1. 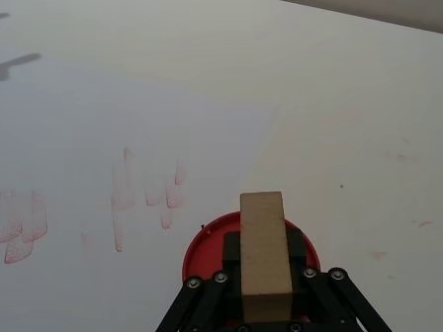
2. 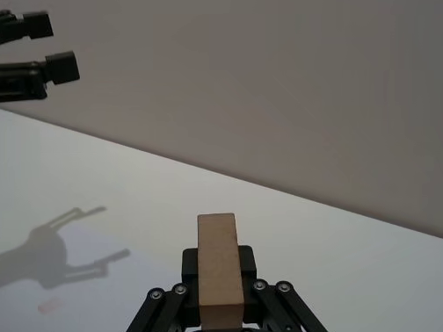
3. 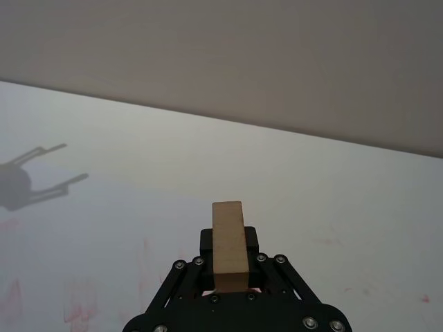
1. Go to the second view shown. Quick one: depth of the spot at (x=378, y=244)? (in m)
0.379
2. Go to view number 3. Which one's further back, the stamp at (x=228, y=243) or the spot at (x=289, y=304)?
stamp at (x=228, y=243)
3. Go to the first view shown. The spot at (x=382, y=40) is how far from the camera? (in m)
0.333
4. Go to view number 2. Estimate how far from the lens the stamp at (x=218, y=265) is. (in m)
0.146
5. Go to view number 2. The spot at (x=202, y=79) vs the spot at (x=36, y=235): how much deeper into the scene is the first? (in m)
0.058
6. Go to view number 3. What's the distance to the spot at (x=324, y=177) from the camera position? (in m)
0.331
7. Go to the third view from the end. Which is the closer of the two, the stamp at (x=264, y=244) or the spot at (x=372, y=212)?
stamp at (x=264, y=244)
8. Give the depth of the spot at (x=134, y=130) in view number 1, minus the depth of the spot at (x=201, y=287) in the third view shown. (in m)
0.125
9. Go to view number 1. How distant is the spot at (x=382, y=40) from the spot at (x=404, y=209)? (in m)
0.186
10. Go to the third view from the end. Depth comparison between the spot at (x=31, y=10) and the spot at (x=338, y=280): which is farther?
spot at (x=31, y=10)
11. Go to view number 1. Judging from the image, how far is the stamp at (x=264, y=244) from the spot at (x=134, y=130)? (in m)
0.146
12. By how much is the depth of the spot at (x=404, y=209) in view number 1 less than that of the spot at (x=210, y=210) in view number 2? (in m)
0.213
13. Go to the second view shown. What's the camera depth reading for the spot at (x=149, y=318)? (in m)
0.126
